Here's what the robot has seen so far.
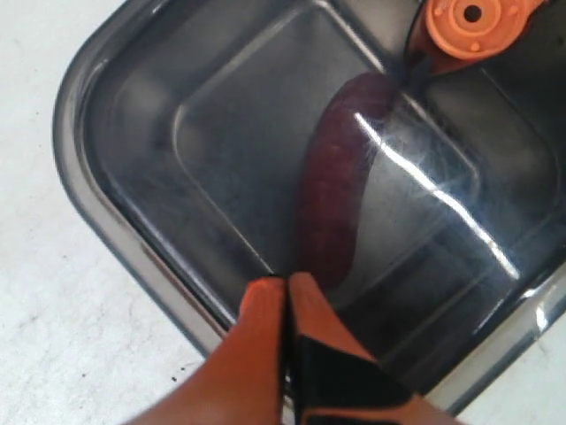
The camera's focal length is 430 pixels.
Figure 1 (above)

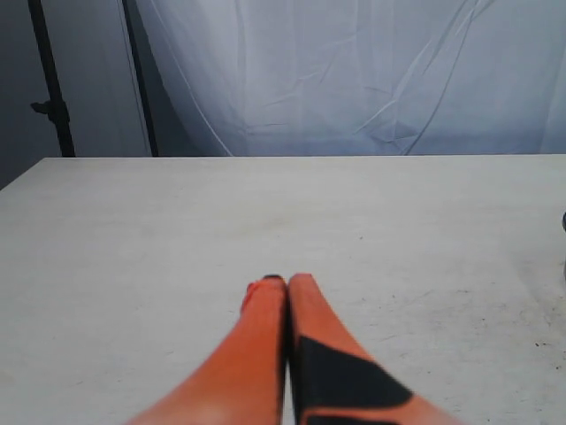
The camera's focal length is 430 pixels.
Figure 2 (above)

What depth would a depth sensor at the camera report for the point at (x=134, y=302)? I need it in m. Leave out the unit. 0.394
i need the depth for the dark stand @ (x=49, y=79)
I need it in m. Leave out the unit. 0.708
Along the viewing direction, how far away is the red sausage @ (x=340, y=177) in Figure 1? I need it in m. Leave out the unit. 0.175
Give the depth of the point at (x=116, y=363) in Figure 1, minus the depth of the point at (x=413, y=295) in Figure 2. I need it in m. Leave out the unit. -0.200
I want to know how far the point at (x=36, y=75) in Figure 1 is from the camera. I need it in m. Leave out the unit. 0.203
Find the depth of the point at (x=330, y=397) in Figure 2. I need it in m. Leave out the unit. 0.065
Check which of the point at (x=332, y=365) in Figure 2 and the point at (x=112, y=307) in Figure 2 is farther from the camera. point at (x=112, y=307) in Figure 2
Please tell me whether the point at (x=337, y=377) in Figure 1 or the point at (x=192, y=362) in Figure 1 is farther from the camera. point at (x=192, y=362) in Figure 1
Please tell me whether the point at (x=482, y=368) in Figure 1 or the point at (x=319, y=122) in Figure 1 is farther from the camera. point at (x=319, y=122) in Figure 1
